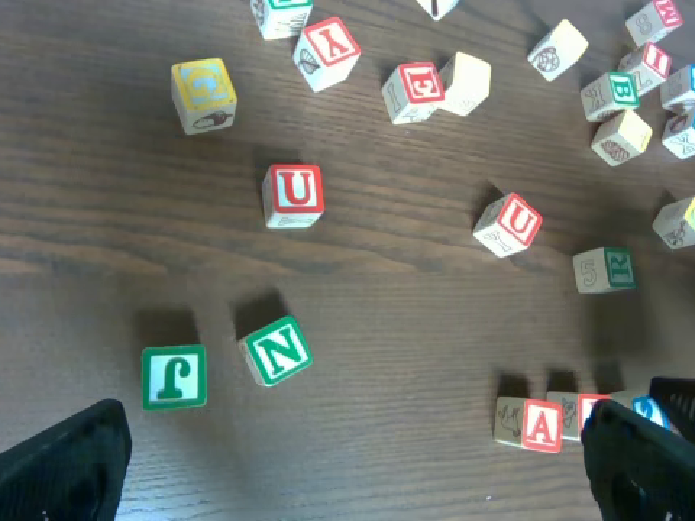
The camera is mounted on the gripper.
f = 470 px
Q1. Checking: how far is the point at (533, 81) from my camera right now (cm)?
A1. About 40.1 cm.

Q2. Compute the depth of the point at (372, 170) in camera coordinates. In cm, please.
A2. About 33.1 cm.

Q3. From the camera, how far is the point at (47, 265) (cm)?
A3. About 25.3 cm.

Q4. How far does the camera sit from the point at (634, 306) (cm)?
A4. About 38.4 cm.

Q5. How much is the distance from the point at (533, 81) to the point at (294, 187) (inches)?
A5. About 10.0 in.

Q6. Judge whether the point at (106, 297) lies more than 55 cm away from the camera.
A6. No.

